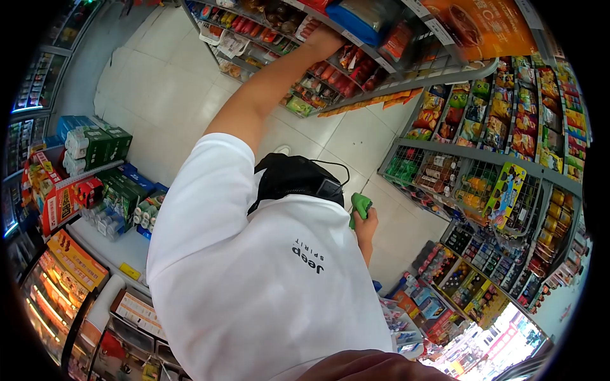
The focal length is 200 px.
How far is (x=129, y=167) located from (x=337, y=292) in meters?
1.711

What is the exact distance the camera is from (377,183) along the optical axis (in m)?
1.658

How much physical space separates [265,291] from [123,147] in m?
1.690

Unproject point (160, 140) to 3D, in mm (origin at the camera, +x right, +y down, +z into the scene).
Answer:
(-1157, -432, 1276)

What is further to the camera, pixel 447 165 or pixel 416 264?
pixel 416 264

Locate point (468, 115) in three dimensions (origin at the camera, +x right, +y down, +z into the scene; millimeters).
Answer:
(1206, -551, 916)

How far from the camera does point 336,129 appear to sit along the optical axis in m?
1.450

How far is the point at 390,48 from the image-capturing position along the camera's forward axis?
306 millimetres

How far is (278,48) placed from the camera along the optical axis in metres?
0.548

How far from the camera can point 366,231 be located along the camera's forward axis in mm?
584

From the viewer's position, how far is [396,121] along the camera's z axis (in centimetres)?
146.4

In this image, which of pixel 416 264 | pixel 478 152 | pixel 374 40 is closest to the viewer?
pixel 374 40

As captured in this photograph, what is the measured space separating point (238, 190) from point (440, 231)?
2652mm

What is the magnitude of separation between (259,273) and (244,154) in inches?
5.51

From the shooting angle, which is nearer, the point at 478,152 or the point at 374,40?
the point at 374,40

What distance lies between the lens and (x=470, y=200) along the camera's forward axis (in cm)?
71.1

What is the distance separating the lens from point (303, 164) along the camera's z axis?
18.86 inches

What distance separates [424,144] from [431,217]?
3.506ft

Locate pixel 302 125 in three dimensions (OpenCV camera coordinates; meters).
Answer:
(0.019, -0.507, 1.416)

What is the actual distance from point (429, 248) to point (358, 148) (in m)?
1.584

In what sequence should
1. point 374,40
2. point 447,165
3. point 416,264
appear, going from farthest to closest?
point 416,264
point 447,165
point 374,40

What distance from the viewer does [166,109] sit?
1205 millimetres
